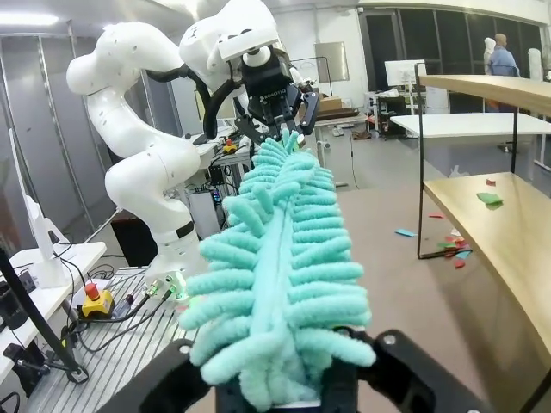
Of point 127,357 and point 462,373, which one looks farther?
point 127,357

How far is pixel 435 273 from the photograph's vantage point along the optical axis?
1.676 ft

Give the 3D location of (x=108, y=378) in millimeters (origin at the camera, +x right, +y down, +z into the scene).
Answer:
(-379, 369, 564)

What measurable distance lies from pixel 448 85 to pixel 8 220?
3.714 metres

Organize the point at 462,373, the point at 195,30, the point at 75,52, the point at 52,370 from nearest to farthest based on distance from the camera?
the point at 462,373
the point at 195,30
the point at 52,370
the point at 75,52

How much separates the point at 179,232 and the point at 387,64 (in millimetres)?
4910

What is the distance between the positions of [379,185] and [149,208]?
282.5cm

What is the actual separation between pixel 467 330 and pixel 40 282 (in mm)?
1069

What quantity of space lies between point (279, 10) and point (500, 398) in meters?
6.234

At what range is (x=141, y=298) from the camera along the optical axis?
2.647 feet

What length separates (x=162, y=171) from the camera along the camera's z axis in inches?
26.68

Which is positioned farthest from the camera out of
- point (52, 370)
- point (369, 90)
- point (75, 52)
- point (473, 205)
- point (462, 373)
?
point (369, 90)

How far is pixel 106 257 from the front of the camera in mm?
2690

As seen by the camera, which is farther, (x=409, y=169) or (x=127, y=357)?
(x=409, y=169)

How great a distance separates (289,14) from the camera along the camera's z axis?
5.004 meters

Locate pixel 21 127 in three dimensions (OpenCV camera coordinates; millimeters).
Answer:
(-2775, -964, 2467)

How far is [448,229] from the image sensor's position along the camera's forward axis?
2.054ft

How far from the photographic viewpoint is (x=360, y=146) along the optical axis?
15.012ft

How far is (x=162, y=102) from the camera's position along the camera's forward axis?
203.37 inches

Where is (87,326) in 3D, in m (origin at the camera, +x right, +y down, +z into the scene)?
(-0.539, 0.317, 0.733)

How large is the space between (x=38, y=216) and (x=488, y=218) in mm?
968

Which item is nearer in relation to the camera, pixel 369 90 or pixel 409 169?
pixel 409 169

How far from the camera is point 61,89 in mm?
2946
